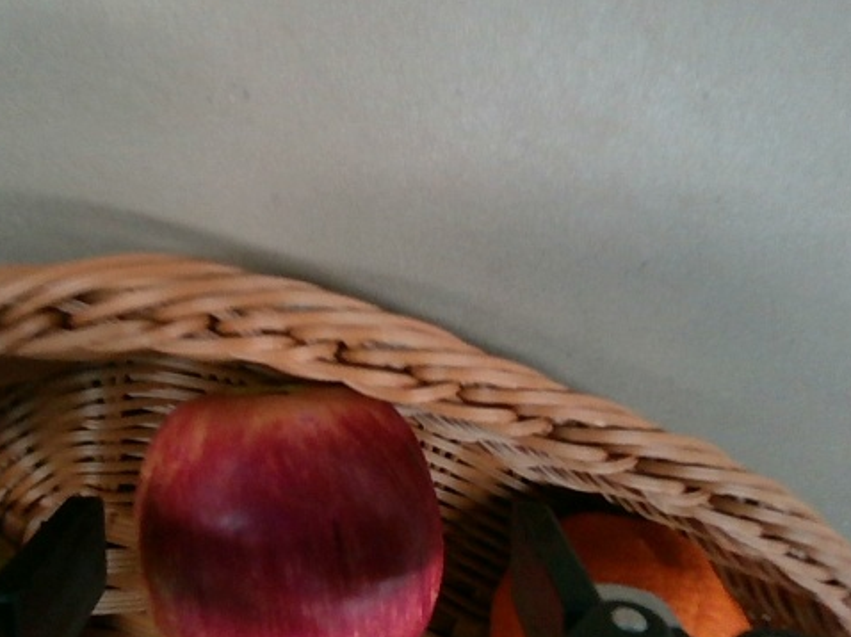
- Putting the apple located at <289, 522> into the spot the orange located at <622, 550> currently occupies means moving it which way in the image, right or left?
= right
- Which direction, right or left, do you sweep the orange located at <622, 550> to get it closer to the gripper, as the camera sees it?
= left
